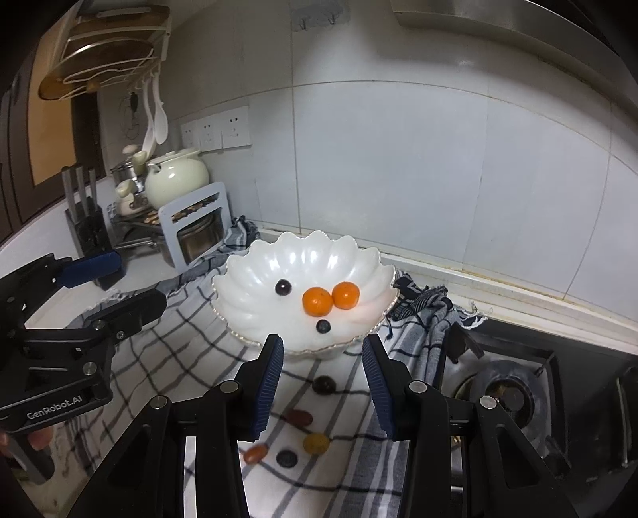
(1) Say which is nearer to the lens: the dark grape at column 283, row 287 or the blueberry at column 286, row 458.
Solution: The blueberry
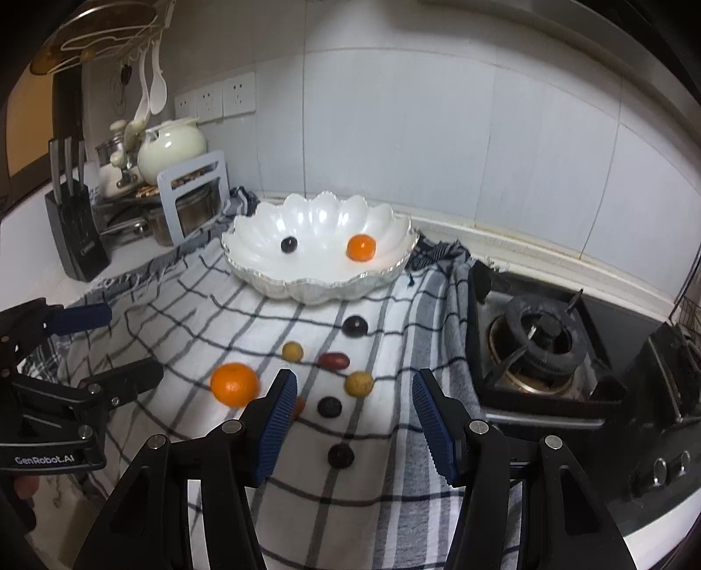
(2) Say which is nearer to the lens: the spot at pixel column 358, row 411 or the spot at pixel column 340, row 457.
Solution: The spot at pixel column 340, row 457
